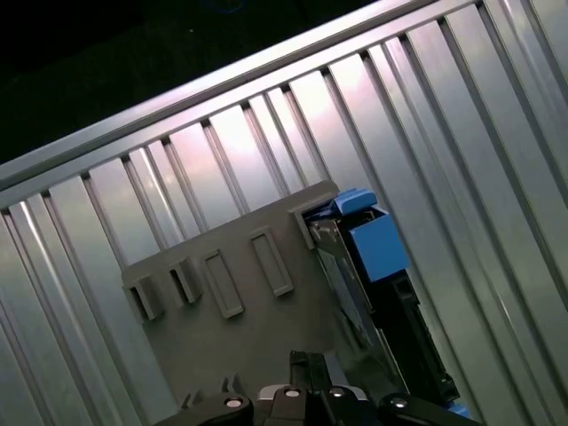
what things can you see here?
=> a grey slotted plate, a black and blue part, a ribbed metal surface, and the gripper
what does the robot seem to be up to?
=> probably inserting or removing a part from a slotted holder
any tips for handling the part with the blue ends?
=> grip it squarely and keep it lined up with its slot, without forcing it
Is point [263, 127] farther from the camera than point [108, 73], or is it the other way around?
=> Point [108, 73].
